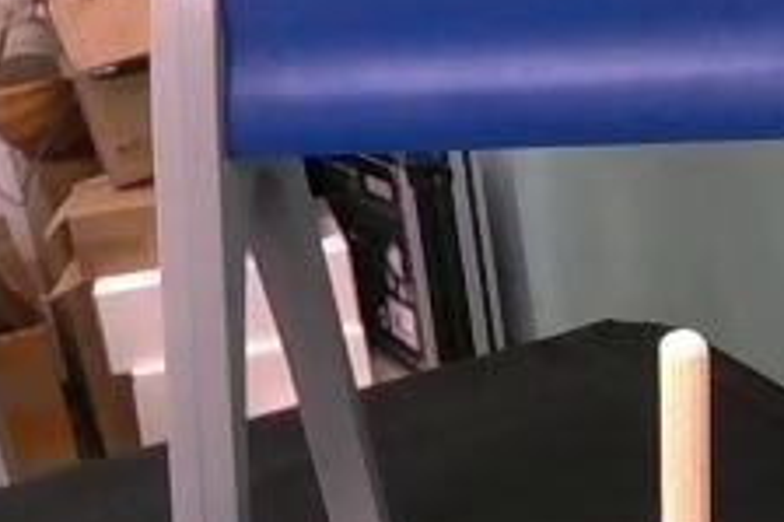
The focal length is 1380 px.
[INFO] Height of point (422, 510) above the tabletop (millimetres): 0
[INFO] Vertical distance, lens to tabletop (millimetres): 310
